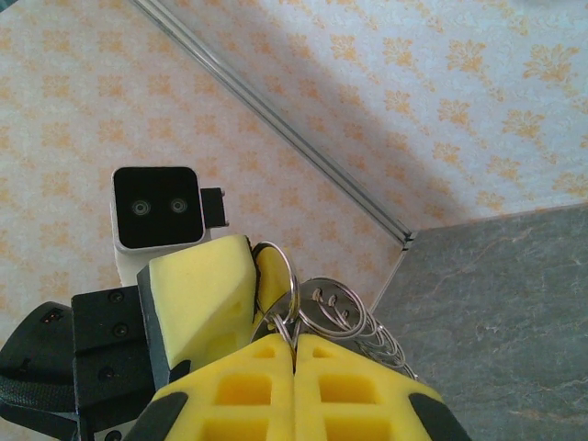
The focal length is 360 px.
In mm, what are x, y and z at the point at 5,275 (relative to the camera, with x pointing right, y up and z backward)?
(-511, -101, -621)

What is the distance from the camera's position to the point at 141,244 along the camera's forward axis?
0.547 ft

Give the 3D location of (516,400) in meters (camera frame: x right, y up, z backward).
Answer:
(0.254, -0.212, -0.413)

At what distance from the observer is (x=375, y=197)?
0.880 meters

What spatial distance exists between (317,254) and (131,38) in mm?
614

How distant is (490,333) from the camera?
1.648ft

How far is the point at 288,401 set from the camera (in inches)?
2.41

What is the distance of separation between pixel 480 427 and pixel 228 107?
0.729 metres

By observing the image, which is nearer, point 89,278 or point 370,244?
point 89,278

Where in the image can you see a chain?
(387, 350)

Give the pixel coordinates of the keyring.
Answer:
(292,276)

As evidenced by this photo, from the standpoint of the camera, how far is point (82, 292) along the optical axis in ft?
2.170

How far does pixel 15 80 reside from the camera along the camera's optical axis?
2.169ft

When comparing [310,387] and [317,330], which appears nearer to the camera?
[310,387]

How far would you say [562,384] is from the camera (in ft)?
1.269

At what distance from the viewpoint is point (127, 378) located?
0.464 ft

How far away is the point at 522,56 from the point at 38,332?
0.534 meters

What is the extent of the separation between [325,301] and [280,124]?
0.753m

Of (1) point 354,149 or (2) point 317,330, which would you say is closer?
(2) point 317,330
